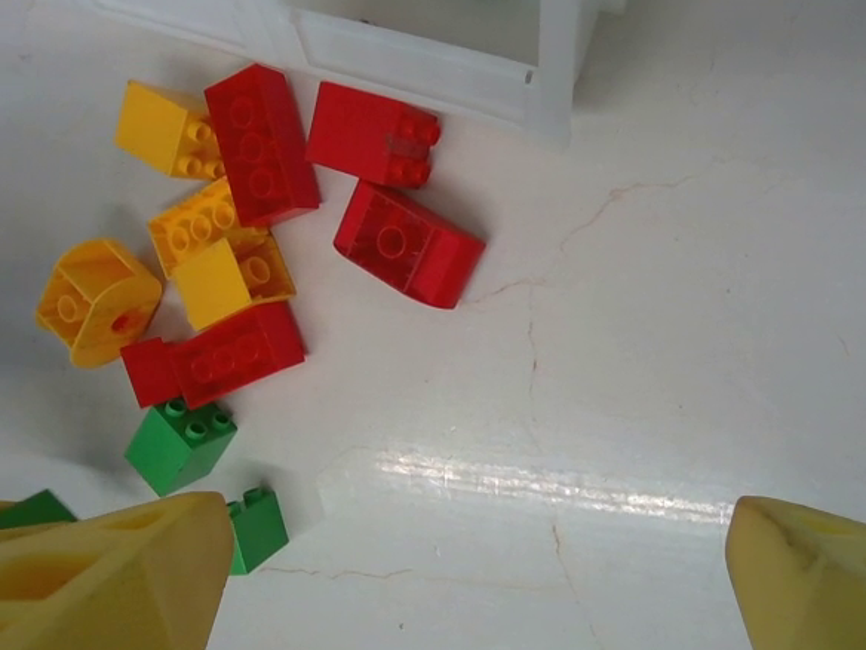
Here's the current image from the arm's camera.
Assuming x increases rightward, does the green brick at [175, 447] have a smaller x-coordinate than the image's centre pixel? yes
Is nudging the red sloped lego at [255, 117] to the right in the camera frame the way to close the gap between it and the gripper? yes
Looking at a transparency of this image from its reverse side, is the red sloped lego at [255, 117] to the left or right? right
